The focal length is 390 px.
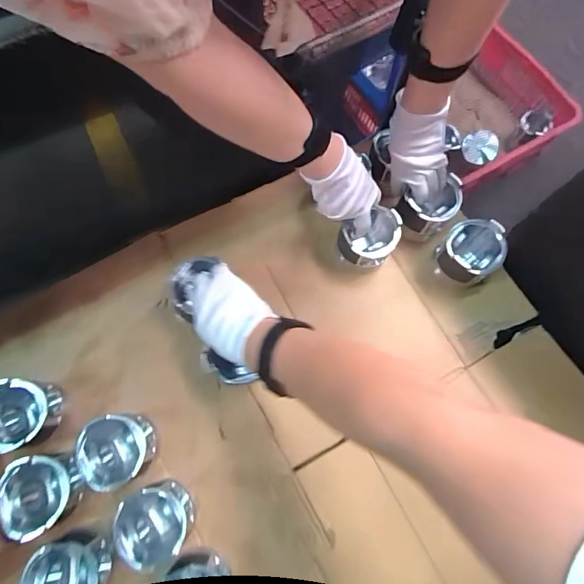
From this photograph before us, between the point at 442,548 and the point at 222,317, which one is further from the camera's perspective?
the point at 442,548

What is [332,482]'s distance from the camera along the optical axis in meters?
0.536

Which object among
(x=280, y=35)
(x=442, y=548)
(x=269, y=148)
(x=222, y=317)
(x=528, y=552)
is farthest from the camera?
(x=442, y=548)

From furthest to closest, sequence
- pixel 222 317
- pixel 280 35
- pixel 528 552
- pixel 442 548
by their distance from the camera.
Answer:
pixel 442 548 > pixel 222 317 > pixel 280 35 > pixel 528 552

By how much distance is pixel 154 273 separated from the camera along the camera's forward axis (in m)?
0.605

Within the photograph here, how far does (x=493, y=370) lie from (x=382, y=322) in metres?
0.169

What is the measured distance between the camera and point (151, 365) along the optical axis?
557 mm

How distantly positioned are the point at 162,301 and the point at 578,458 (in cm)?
52.6

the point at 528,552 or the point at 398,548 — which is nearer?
the point at 528,552

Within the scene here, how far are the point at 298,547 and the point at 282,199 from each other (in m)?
0.507

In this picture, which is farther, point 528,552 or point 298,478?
point 298,478

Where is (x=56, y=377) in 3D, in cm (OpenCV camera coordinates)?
(-33.8, 12.2, 55.0)

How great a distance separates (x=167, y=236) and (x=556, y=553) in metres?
0.585

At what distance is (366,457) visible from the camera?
54.1cm

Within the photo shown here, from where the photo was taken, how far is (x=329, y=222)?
648mm

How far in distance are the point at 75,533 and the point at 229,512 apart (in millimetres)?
188

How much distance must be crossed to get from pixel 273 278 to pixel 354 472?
0.969 ft

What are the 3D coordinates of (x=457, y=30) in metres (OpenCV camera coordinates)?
(0.149, -0.237, 0.350)

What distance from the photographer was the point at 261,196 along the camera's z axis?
2.149ft

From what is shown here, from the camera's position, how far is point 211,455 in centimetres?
53.9

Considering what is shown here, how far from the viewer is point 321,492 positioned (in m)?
0.532

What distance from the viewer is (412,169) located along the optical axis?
54.7 centimetres

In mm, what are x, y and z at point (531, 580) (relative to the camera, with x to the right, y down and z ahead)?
(102, 123, 173)
